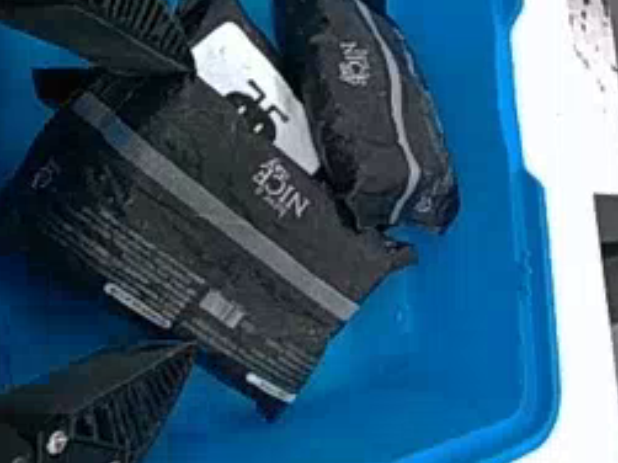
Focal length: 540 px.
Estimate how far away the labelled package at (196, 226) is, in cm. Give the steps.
Physical span ≈ 12.3 cm
Edge pixels: (41, 133), (349, 318)
Span in pixels = √((349 − 41)² + (318 − 133)²) = 359 px
Depth = focal length × physical span ÷ span in pixels = 540 × 12.3 ÷ 359 = 18.5 cm
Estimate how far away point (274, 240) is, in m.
0.192
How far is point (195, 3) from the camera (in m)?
0.209
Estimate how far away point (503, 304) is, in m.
0.253
